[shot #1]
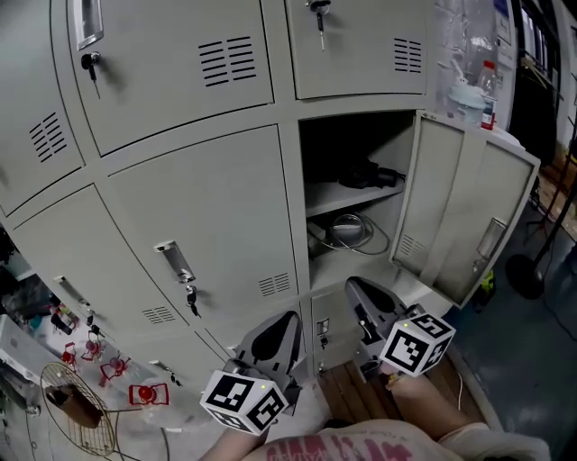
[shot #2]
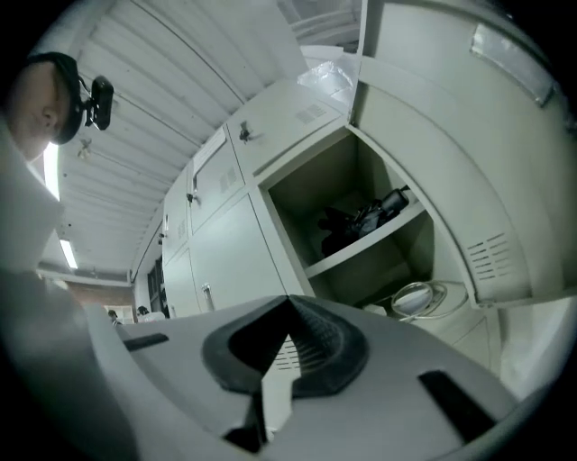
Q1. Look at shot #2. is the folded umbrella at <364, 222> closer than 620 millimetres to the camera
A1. Yes.

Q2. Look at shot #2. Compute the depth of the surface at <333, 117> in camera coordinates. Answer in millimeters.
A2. 252

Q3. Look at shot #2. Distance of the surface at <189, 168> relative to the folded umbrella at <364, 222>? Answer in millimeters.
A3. 762

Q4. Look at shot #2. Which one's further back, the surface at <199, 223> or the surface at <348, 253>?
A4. surface at <199, 223>

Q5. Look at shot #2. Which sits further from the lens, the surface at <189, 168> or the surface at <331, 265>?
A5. surface at <189, 168>

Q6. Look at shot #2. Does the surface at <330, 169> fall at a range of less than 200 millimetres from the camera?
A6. No.

